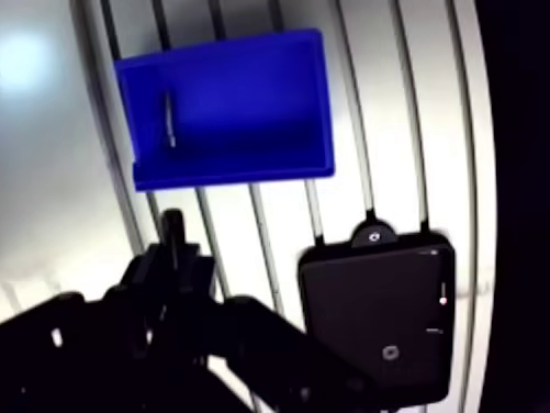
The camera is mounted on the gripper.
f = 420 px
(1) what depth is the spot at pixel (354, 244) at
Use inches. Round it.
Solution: About 15 inches from the camera.
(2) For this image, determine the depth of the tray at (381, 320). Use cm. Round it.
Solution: Depth: 40 centimetres.
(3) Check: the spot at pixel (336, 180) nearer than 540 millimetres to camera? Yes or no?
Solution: Yes
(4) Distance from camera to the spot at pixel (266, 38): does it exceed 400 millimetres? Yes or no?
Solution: No
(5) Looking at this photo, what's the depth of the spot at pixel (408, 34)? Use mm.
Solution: Depth: 321 millimetres.
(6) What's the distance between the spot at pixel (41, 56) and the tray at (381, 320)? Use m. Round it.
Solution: It's about 0.42 metres.
